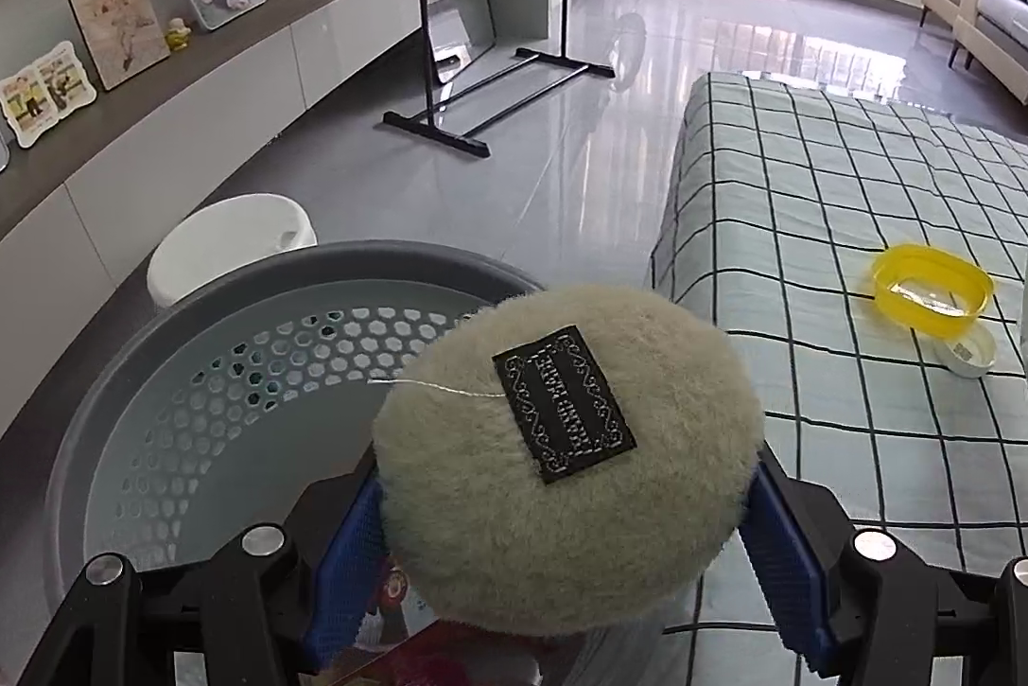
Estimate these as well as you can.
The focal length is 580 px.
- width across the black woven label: 16 millimetres.
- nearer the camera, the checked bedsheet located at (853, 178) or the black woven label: The black woven label.
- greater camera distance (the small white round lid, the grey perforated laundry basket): The small white round lid.
